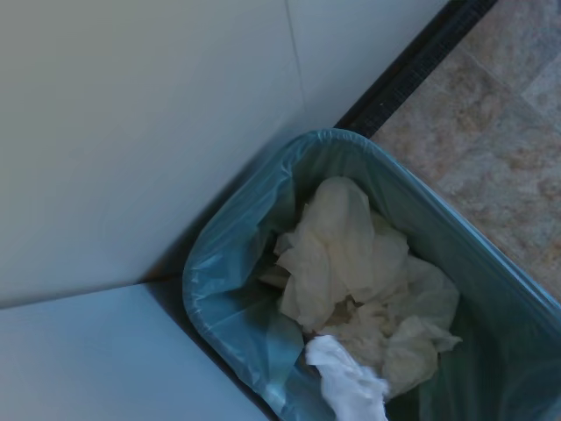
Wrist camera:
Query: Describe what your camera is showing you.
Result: I'm looking down into a bin lined with a bluish-green plastic bag, with crumpled, thin, pale material inside. A whiter crumpled piece is near the bottom of the view. The bin stands beside plain white panels, with mottled brown flooring at the upper right.
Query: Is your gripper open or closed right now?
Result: I can't tell, because no gripper fingers are visible in the photo.
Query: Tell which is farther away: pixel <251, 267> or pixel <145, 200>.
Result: pixel <251, 267>
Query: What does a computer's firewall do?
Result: Filters network traffic to block unwanted connections
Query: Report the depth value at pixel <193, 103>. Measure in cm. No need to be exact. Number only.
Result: 32
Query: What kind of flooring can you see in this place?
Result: Mottled brown tile-look flooring
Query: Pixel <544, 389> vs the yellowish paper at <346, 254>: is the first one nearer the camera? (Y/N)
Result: Y.
